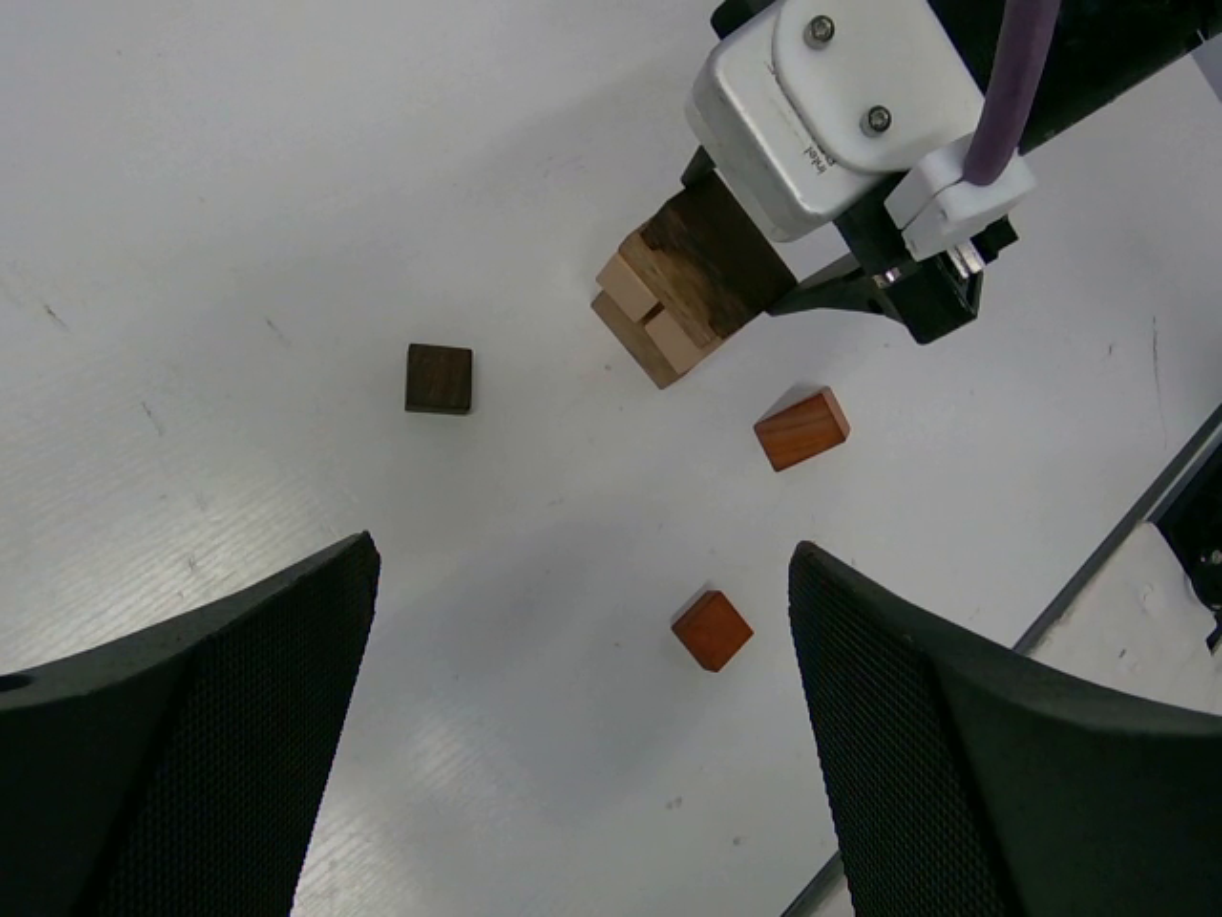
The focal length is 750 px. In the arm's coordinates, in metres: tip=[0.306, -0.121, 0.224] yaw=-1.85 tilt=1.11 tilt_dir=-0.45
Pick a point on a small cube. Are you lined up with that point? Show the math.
Small cube: at (436, 379)
Spot straight below the gripper: (455, 586)
Gap right in the image ≈ -0.015 m
Gap up in the image ≈ 0.096 m
Image right, in the arm's axes = (cos(yaw), sin(yaw)) = (cos(-1.85), sin(-1.85)) = (-0.276, -0.961)
Image up, in the arm's axes = (-sin(yaw), cos(yaw)) = (0.961, -0.276)
Move = gap right × image right + gap up × image up = -0.015 × (-0.276, -0.961) + 0.096 × (0.961, -0.276) = (0.096, -0.012) m
Target = tip + move = (0.306, -0.121) + (0.096, -0.012) = (0.402, -0.133) m
Distance to move = √(0.096² + (-0.012)²) = 0.097 m
Lined up (within 0.02 m)? 0.097 ≥ 0.02, so no
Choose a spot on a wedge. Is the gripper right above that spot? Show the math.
Wedge: at (802, 428)
Spot straight below the gripper: (455, 586)
Gap right in the image ≈ 0.182 m
Gap up in the image ≈ 0.088 m
Image right, in the arm's axes = (cos(yaw), sin(yaw)) = (cos(-1.85), sin(-1.85)) = (-0.276, -0.961)
Image up, in the arm's axes = (-sin(yaw), cos(yaw)) = (0.961, -0.276)
Move = gap right × image right + gap up × image up = 0.182 × (-0.276, -0.961) + 0.088 × (0.961, -0.276) = (0.034, -0.199) m
Target = tip + move = (0.306, -0.121) + (0.034, -0.199) = (0.340, -0.320) m
Distance to move = √(0.034² + (-0.199)²) = 0.202 m
Lined up (within 0.02 m)? 0.202 ≥ 0.02, so no
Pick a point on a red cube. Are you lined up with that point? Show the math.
Red cube: at (711, 627)
Spot straight below the gripper: (455, 586)
Gap right in the image ≈ 0.127 m
Gap up in the image ≈ -0.019 m
Image right, in the arm's axes = (cos(yaw), sin(yaw)) = (cos(-1.85), sin(-1.85)) = (-0.276, -0.961)
Image up, in the arm's axes = (-sin(yaw), cos(yaw)) = (0.961, -0.276)
Move = gap right × image right + gap up × image up = 0.127 × (-0.276, -0.961) + (-0.019) × (0.961, -0.276) = (-0.053, -0.117) m
Target = tip + move = (0.306, -0.121) + (-0.053, -0.117) = (0.253, -0.238) m
Distance to move = √((-0.053)² + (-0.117)²) = 0.128 m
Lined up (within 0.02 m)? 0.128 ≥ 0.02, so no
